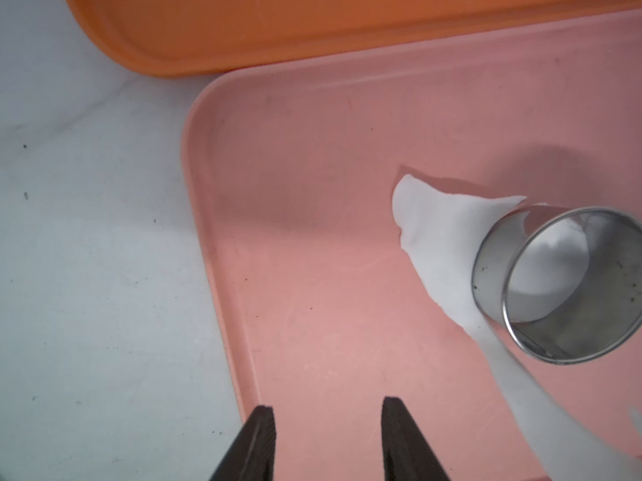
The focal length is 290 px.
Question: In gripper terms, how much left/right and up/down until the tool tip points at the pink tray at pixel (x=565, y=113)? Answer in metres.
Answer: 0.131 right; 0.079 up

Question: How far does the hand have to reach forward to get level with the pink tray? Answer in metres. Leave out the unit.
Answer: 0.098

